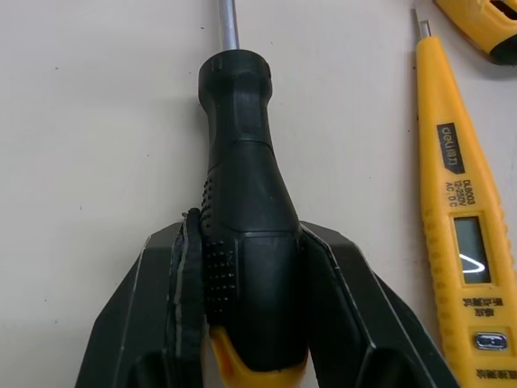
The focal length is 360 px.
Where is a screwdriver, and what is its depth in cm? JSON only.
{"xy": [249, 222], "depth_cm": 8.0}
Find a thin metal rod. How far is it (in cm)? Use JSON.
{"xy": [230, 32], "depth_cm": 11.4}
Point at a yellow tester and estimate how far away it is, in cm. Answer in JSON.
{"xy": [468, 244], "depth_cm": 9.6}
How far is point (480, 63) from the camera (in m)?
0.129
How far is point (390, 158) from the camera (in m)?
0.117
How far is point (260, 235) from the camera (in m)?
0.078
